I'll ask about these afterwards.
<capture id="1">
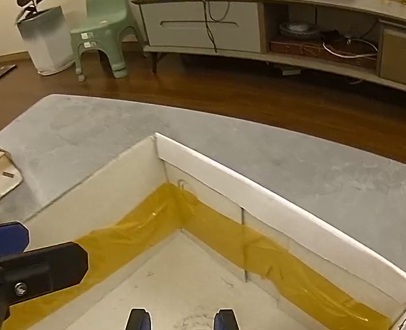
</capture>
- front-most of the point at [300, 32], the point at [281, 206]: the point at [281, 206]
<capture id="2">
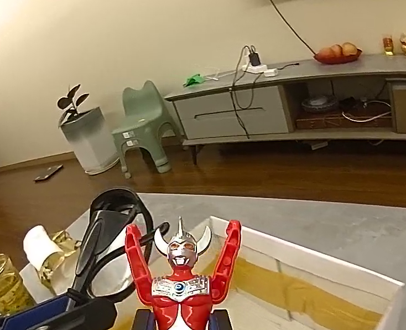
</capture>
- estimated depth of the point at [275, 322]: 35.1 cm
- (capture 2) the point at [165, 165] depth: 206.2 cm
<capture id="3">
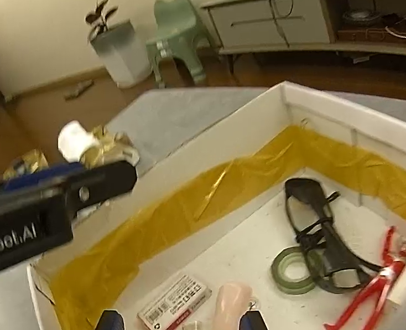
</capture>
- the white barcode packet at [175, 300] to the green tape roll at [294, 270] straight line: 11.7 cm
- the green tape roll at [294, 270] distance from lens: 29.8 cm
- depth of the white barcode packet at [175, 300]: 30.5 cm
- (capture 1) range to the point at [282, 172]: 39.8 cm
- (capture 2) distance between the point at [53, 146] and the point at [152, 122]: 164.4 cm
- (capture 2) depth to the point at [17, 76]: 287.7 cm
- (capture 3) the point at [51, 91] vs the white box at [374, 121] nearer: the white box at [374, 121]
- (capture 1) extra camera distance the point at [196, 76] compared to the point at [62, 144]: 118.8 cm
